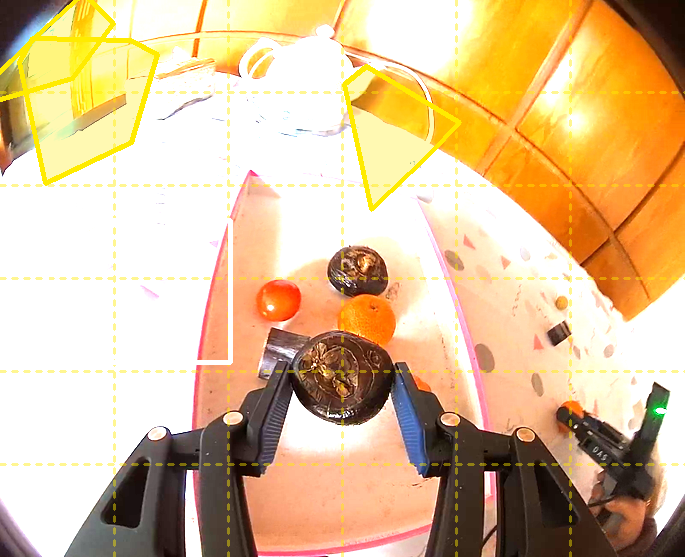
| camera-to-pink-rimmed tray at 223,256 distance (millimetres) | 173 |
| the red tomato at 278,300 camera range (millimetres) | 166 |
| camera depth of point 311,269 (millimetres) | 214 |
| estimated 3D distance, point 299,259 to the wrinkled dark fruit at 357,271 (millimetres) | 52 |
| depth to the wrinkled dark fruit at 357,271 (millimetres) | 196 |
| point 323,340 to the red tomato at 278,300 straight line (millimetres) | 64 |
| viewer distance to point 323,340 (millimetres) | 114 |
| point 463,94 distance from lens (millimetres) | 339 |
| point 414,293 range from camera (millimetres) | 234 |
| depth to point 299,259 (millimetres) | 216 |
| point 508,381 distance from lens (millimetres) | 220 |
